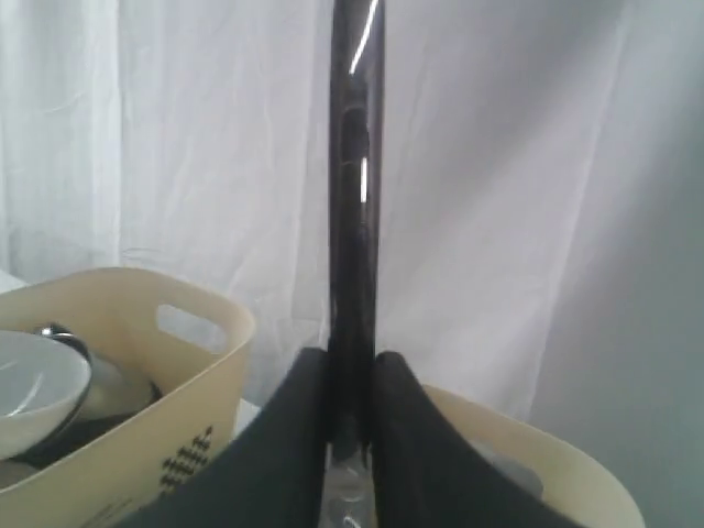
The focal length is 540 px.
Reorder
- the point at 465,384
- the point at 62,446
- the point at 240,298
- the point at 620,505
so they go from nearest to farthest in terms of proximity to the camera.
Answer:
the point at 620,505 < the point at 62,446 < the point at 465,384 < the point at 240,298

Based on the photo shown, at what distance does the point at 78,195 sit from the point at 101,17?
0.252 metres

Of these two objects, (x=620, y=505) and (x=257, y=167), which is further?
(x=257, y=167)

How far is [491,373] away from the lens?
51.2 centimetres

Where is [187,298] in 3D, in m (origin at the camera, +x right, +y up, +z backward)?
(-0.153, -0.055, -0.510)

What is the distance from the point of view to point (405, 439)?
0.080m

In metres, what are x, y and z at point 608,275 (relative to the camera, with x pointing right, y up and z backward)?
(0.207, -0.029, -0.438)

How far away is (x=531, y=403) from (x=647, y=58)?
0.301 meters

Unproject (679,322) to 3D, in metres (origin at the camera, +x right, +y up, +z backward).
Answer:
(0.251, -0.064, -0.418)

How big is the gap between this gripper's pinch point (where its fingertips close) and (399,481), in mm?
46

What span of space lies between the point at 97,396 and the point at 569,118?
424mm

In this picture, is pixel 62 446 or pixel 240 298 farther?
pixel 240 298

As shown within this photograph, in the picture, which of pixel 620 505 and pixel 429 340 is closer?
pixel 620 505

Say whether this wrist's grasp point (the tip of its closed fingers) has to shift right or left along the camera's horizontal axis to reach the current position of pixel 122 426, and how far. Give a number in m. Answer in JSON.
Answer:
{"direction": "left", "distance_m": 0.129}

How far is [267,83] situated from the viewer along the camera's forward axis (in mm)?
583

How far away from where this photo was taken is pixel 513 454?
33.7 centimetres

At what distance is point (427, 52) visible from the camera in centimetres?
48.1

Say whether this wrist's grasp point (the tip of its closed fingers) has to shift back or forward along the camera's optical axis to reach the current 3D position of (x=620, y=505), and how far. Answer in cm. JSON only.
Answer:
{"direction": "forward", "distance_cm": 16.5}

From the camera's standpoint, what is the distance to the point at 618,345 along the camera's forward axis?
0.446 metres

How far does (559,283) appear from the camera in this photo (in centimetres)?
46.1

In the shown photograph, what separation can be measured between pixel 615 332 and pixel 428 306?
0.166 m

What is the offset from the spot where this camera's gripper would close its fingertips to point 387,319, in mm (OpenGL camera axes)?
(39, -51, -444)

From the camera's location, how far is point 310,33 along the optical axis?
54.3 centimetres

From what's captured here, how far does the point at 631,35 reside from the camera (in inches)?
15.69

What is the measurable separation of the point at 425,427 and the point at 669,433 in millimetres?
450

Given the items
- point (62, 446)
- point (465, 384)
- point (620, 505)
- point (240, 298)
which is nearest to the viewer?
point (620, 505)

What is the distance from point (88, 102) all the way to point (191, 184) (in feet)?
0.652
